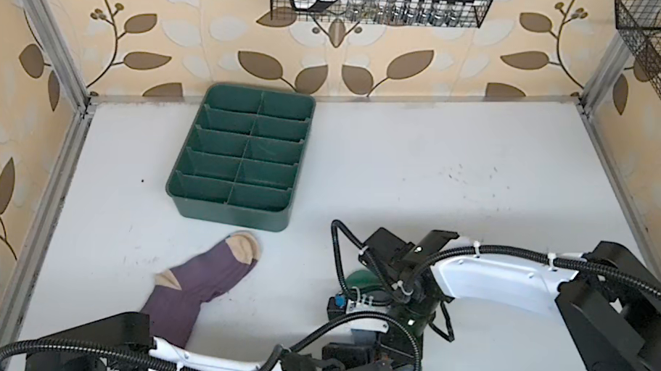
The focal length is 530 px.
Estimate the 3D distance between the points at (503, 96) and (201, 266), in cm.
79.0
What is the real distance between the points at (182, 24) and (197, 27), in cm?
3.2
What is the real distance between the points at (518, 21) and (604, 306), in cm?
77.1
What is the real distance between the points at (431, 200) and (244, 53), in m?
0.508
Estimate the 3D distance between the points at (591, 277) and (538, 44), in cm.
74.2
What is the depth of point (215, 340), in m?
0.889
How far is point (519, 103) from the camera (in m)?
1.235
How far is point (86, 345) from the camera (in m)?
0.464
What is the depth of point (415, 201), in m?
1.059
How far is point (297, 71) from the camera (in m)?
1.207
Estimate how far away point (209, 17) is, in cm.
108.6
